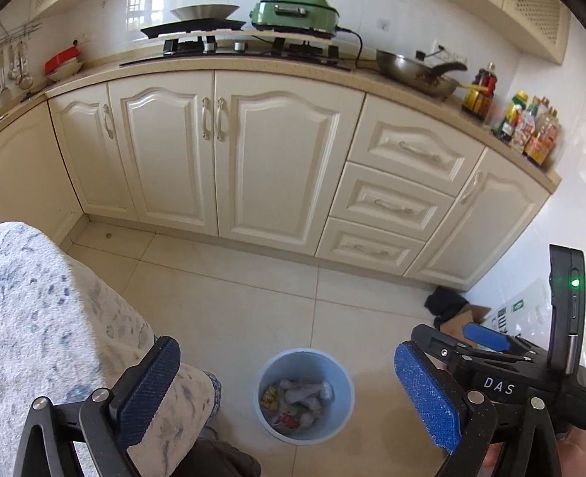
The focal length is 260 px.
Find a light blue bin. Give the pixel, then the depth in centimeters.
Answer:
(306,396), 64.1 centimeters

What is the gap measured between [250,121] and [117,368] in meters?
0.663

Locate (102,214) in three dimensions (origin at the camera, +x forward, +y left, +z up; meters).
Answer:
(0.994, 0.872, 0.137)

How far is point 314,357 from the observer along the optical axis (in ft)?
1.894

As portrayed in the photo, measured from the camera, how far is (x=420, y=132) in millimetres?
602

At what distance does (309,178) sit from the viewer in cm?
76.7

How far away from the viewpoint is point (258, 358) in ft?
2.518

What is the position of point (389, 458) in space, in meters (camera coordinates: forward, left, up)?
(0.574, -0.311, -0.668)

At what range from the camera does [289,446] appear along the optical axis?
58.8cm

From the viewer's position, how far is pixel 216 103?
2.075ft

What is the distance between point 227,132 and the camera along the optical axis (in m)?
0.695

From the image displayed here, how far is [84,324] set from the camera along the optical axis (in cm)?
13.8

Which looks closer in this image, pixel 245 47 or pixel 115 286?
pixel 245 47

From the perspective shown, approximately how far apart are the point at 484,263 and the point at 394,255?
406 mm

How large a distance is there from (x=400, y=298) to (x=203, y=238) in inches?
33.25

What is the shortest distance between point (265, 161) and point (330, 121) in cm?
22.5

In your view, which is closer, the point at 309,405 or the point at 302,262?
the point at 309,405

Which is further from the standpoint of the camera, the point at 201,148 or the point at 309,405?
the point at 201,148
